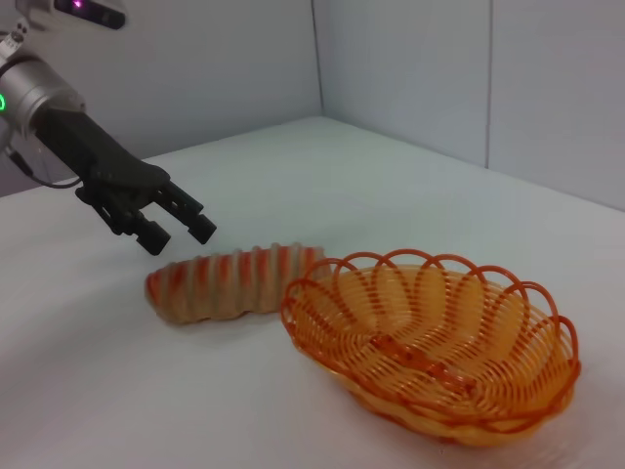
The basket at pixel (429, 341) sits 38 cm from the camera.
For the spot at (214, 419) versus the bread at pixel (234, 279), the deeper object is the bread at pixel (234, 279).
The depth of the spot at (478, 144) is 69 cm.
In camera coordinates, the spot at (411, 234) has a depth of 55 cm.
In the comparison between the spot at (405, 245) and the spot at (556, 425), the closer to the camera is the spot at (556, 425).
